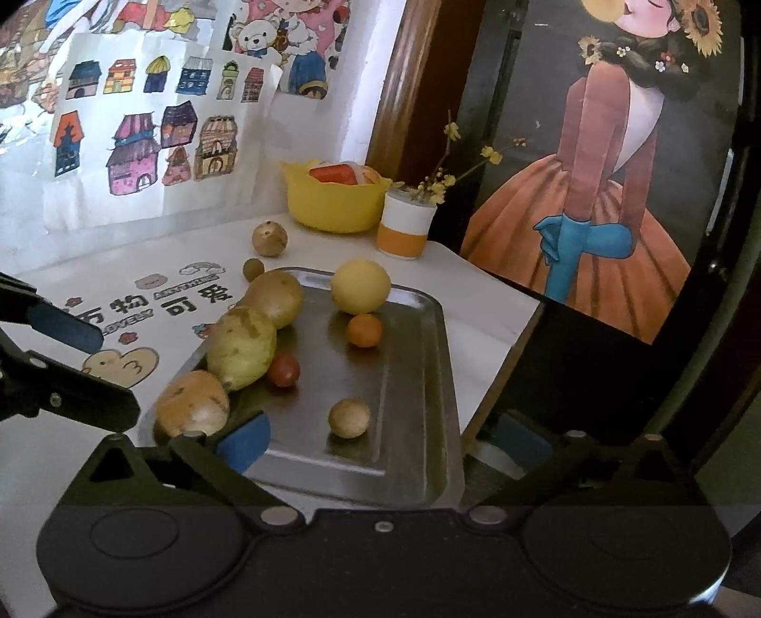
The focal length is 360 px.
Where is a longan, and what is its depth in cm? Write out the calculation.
Location: (348, 419)
Edge pixels: (328, 417), (370, 421)
Span in pixels = sqrt((370 - 328)^2 + (421 - 417)^2) = 42 px
True span ≈ 2.7 cm
Distance from the camera = focal length * true span / span in pixels = 360 * 2.7 / 42 = 23.1 cm
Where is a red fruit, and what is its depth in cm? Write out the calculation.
Location: (283, 370)
Edge pixels: (276, 388), (292, 355)
Span in pixels = sqrt((292 - 276)^2 + (388 - 355)^2) = 37 px
True span ≈ 2.7 cm
Distance from the camera = focal length * true span / span in pixels = 360 * 2.7 / 37 = 26.3 cm
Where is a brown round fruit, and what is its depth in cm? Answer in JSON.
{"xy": [270, 239], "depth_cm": 44.1}
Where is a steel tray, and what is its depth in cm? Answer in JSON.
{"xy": [419, 362], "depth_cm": 31.9}
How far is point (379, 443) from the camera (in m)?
0.23
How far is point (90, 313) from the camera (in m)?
0.27
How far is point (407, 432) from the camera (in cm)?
24.2
